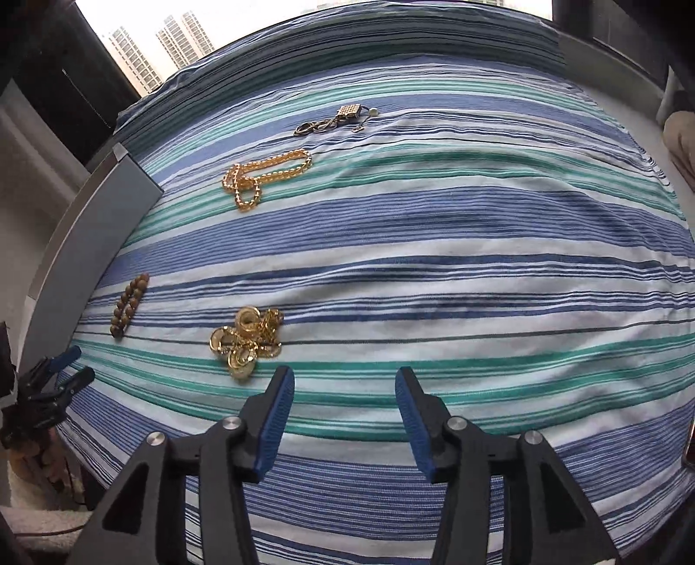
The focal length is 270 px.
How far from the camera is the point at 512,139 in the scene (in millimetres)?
198

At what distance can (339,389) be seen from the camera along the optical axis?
151 mm

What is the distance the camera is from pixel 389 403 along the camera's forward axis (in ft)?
0.463

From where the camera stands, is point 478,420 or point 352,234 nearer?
point 478,420

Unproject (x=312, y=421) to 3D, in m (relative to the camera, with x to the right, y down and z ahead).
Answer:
(-0.019, 0.073, 0.146)

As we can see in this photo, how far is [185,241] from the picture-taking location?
0.823 ft

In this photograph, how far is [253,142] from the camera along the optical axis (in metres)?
0.299

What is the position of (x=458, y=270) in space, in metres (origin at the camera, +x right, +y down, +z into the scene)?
(0.074, -0.019, 0.162)

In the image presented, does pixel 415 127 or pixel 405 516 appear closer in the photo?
pixel 405 516

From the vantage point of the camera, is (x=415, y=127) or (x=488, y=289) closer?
(x=488, y=289)

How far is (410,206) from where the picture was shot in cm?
19.2

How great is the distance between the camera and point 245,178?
0.249 metres

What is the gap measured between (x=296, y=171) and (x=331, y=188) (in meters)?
0.051

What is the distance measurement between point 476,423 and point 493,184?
180mm

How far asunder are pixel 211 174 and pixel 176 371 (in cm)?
25.4

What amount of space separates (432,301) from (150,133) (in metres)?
0.805

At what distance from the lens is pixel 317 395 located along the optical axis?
0.153m

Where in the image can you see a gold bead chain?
(265,176)
